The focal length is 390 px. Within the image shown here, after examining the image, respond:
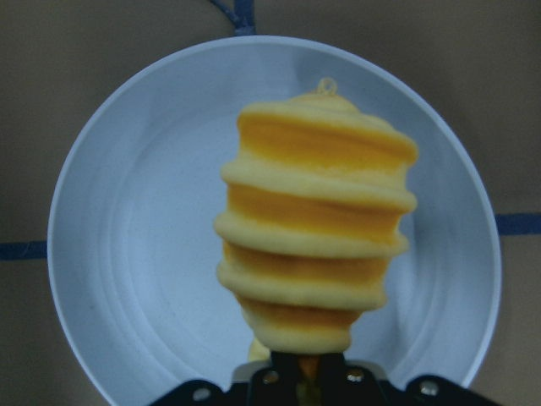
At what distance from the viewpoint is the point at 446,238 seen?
0.177 metres

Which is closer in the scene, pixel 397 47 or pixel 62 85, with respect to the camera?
pixel 397 47

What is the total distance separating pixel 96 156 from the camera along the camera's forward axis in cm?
18.2

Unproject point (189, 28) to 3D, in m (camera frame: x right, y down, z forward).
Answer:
(-0.041, -0.083, 0.188)

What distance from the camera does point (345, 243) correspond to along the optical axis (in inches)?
4.31

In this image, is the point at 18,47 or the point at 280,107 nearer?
the point at 280,107

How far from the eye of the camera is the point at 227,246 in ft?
0.386

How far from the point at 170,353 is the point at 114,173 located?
0.100 m

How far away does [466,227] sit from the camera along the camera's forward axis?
0.565 ft

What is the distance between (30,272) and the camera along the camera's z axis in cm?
22.5

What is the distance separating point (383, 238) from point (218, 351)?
132 millimetres

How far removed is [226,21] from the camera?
0.605ft

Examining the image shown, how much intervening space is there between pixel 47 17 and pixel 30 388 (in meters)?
0.215

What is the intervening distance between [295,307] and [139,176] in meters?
0.120

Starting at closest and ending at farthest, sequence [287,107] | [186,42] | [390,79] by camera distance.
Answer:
1. [287,107]
2. [390,79]
3. [186,42]

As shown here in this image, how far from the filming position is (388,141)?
0.113 meters

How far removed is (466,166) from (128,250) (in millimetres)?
169

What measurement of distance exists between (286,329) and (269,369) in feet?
0.050

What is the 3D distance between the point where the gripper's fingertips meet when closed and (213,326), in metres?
0.065

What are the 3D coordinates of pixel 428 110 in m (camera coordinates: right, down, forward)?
(0.065, -0.038, 0.166)

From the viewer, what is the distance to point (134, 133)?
184 mm

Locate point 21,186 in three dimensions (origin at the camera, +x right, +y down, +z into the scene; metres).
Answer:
(-0.142, -0.008, 0.217)

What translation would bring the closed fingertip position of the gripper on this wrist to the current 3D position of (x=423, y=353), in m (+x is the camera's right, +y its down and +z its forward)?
(0.059, 0.012, 0.025)

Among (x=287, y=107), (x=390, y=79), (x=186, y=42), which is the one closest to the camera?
(x=287, y=107)

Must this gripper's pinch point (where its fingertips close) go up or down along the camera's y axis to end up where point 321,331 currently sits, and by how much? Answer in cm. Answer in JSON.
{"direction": "up", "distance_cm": 2.2}

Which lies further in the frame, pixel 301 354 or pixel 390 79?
pixel 390 79

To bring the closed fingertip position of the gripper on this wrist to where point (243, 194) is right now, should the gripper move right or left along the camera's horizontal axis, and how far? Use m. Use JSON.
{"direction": "left", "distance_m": 0.020}
